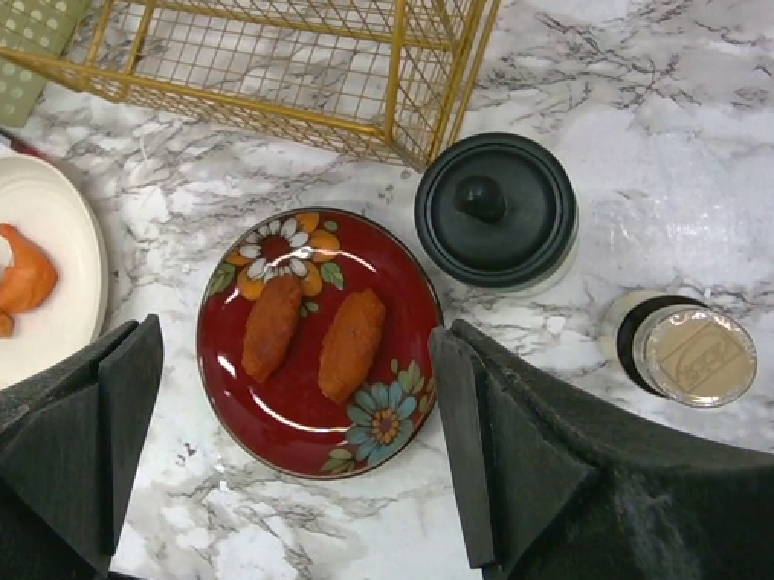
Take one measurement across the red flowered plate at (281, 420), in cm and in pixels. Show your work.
Real span ≈ 15.7 cm
Edge pixels: (319, 209), (319, 476)
Apparent span = 476 - 209 = 267 px
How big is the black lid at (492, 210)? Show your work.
Real span ≈ 6.1 cm
Edge pixels: (416, 210), (576, 210)
Apparent span = 576 - 416 = 160 px
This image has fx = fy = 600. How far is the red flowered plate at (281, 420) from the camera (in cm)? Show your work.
Distance from the camera = focal length · real span / apparent span = 600 · 15.7 / 267 = 35.3 cm
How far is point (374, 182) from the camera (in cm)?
36.9
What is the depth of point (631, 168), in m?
0.31
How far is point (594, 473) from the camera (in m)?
0.07
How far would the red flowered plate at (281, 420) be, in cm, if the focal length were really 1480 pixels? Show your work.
Distance from the camera = focal length · real span / apparent span = 1480 · 15.7 / 267 = 87.0 cm
